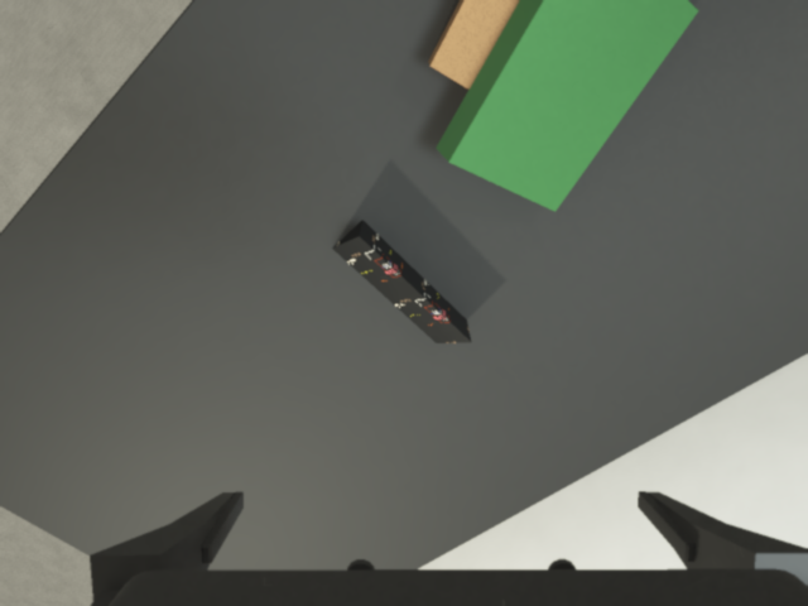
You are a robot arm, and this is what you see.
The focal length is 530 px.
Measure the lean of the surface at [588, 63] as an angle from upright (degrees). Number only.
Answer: 69
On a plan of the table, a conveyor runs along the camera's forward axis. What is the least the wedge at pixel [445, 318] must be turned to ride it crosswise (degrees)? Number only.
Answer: 46
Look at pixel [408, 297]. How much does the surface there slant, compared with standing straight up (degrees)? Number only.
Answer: 45
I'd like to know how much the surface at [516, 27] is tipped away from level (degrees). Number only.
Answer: 69
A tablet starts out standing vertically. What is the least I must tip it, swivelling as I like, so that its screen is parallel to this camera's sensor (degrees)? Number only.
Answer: 61
